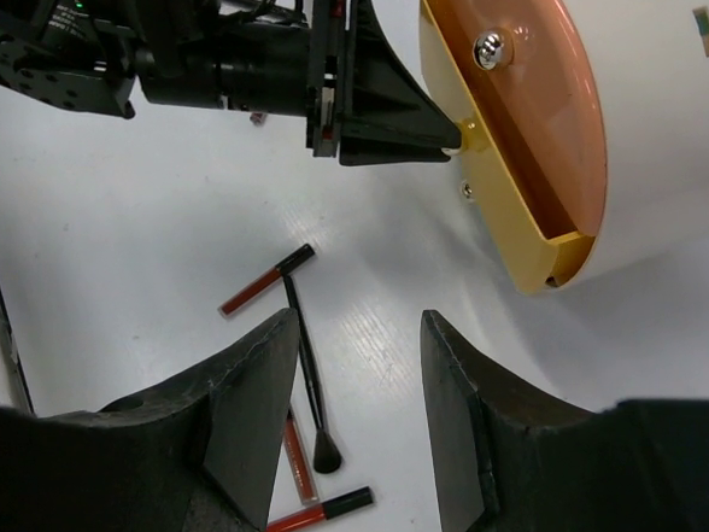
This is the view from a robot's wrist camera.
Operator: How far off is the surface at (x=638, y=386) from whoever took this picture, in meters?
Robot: The camera is 0.365 m from the surface at (x=638, y=386).
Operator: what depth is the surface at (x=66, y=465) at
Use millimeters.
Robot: 47 mm from the camera.
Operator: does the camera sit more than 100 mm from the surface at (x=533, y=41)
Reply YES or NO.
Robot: YES
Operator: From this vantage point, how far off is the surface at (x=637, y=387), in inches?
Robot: That's 14.4 in.
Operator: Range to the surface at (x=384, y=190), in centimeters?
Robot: The depth is 47.2 cm.
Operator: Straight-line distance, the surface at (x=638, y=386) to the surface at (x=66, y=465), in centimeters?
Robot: Somewhere around 41.4 cm.
